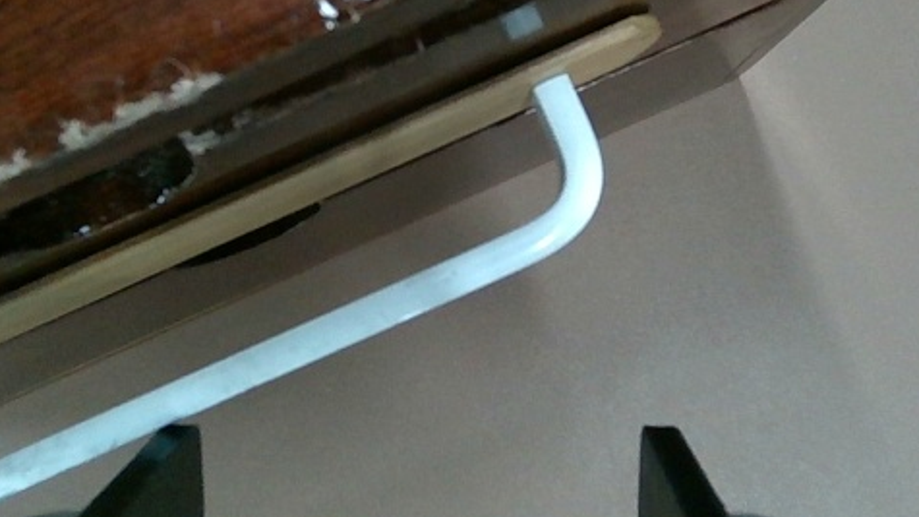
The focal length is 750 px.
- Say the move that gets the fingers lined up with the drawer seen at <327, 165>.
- Left by 15 millimeters, up by 67 millimeters.
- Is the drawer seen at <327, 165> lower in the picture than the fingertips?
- No.
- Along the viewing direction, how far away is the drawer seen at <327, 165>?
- About 138 millimeters.
